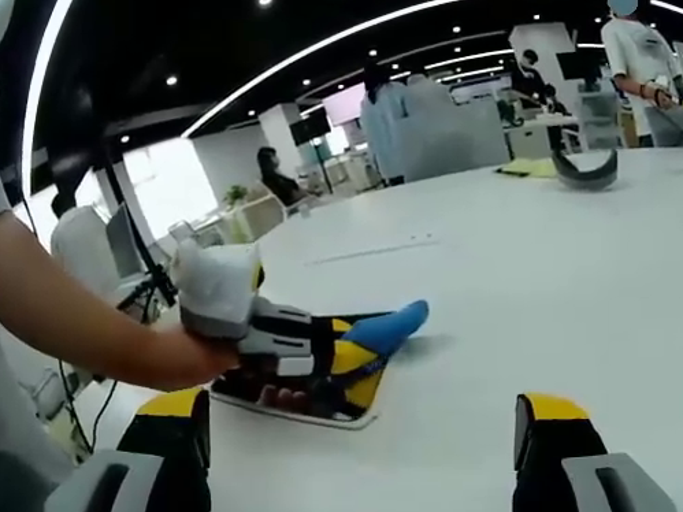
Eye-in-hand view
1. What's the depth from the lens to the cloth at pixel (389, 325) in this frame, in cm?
26.3 cm
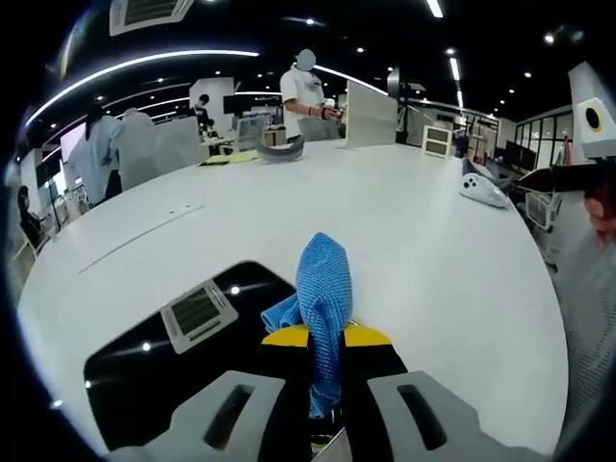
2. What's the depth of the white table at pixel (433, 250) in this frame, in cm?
21.8 cm
